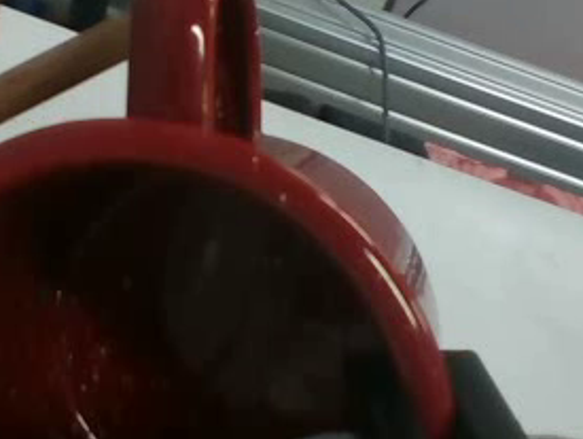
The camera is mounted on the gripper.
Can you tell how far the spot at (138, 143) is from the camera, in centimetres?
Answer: 17.8
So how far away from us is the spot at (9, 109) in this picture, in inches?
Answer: 9.9
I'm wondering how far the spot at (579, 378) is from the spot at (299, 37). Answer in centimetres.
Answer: 36.5
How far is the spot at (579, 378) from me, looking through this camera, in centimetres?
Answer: 66.0
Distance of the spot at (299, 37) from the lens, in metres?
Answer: 0.924
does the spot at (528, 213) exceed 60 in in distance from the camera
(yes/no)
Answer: no
